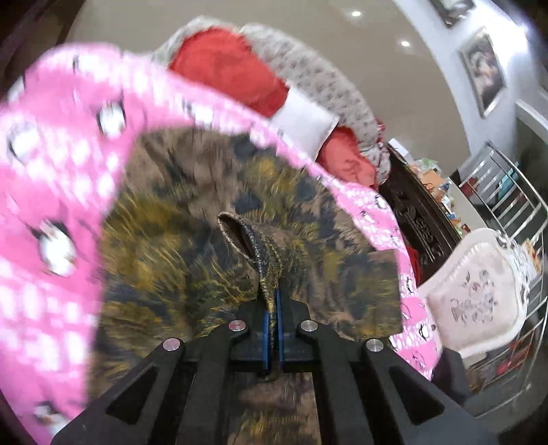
Prompt: Calculate the distance from the point at column 443, row 135 to the point at column 433, row 278. (Unit: centimeters)
Response: 147.3 centimeters

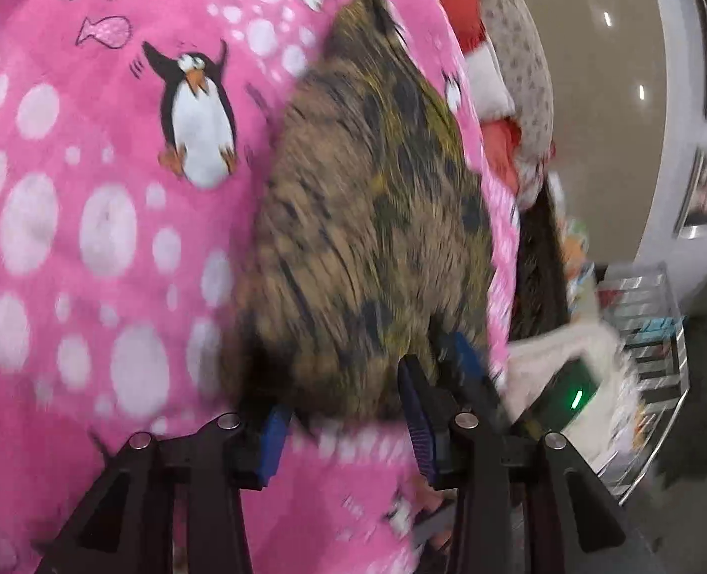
Prompt: Calculate the distance from the point at column 272, row 280 to the point at column 315, row 244. (Unit: centimeters)
Response: 2.1 centimeters

